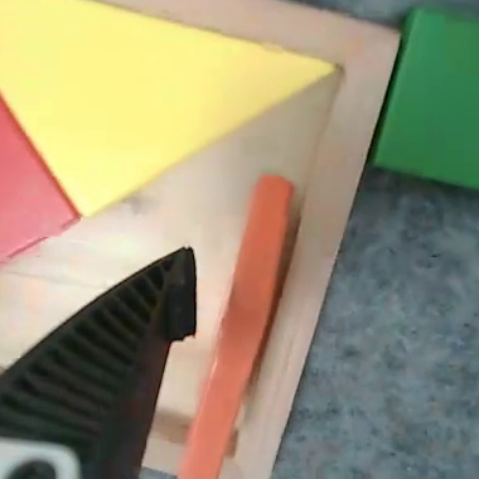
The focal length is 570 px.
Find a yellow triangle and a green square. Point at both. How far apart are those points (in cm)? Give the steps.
Yellow triangle: pixel (116, 91), depth ≈ 13.9 cm
Green square: pixel (475, 88), depth ≈ 13.0 cm
Difference in the image plane ≈ 8.3 cm
Depth difference = 13.9 - 13.0 = 0.9 cm
Total distance = sqrt(difference in the image plane^2 + depth difference^2) = sqrt(8.3^2 + 0.9^2) = 8.3 cm
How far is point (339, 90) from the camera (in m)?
0.135
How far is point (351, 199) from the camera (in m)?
0.140
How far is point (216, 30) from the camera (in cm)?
13.5
